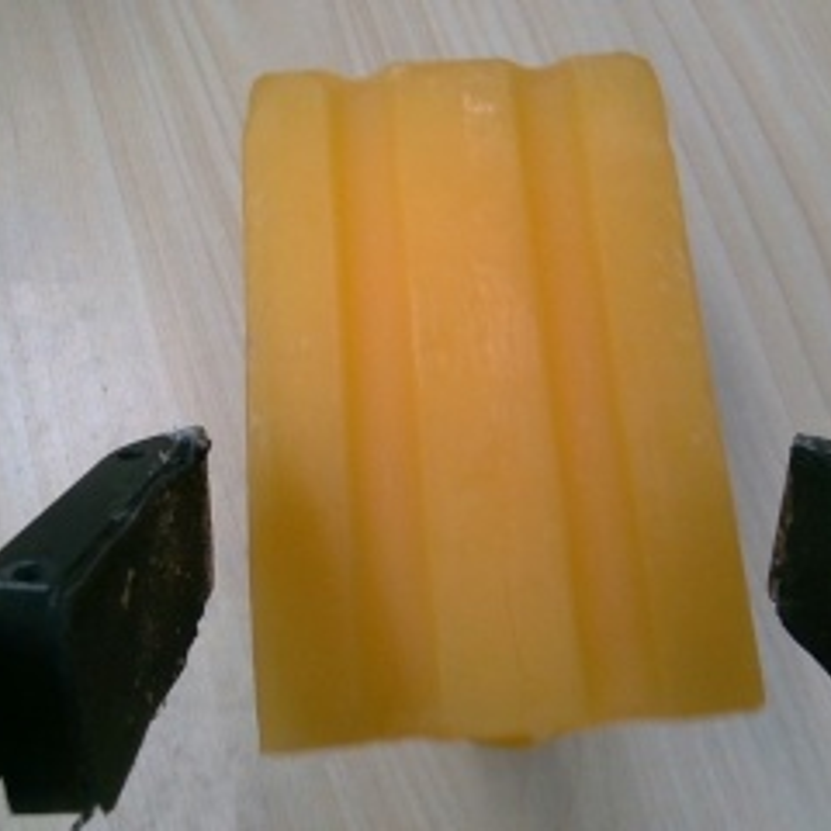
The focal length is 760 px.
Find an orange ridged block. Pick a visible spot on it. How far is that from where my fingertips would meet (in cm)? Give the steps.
Where the fingertips would meet: pixel (477, 458), depth ~ 11.2 cm
Orange ridged block: pixel (496, 579), depth ~ 10.8 cm
Ahead = object depth - fingertip depth = 10.8 - 11.2 = -0.4 cm
Right of the fingertips ~ 0.3 cm
Down from the fingertips ~ 1.7 cm
Total distance = sqrt(ahead**2 + right**2 + down**2) = sqrt((-0.4)**2 + 0.3**2 + 1.7**2) = 1.8 cm
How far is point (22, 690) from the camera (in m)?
0.065
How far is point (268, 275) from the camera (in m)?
0.121
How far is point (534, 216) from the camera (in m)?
0.122
